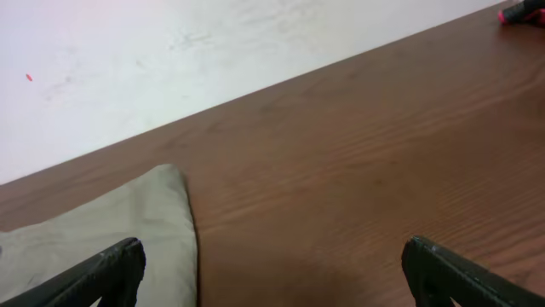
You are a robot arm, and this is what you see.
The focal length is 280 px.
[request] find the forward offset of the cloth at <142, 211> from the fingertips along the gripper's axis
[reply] 19.8 centimetres
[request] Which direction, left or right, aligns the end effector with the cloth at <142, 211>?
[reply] left
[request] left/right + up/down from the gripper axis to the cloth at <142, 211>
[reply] 15.9 centimetres to the left, then 13.8 centimetres down
